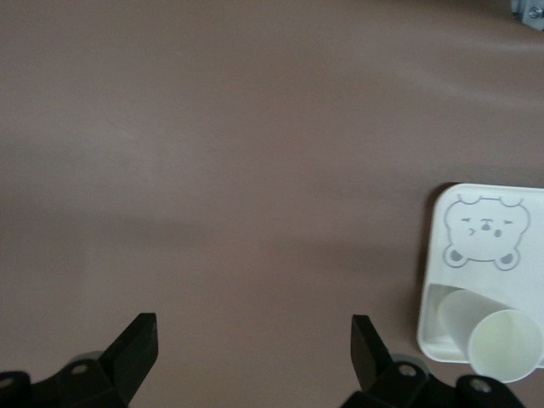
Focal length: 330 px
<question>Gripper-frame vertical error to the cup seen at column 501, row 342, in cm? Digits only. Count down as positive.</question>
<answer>9.4</answer>
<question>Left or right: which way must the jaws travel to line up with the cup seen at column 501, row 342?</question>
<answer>right</answer>
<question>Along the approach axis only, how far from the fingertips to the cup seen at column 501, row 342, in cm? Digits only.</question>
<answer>17.1</answer>
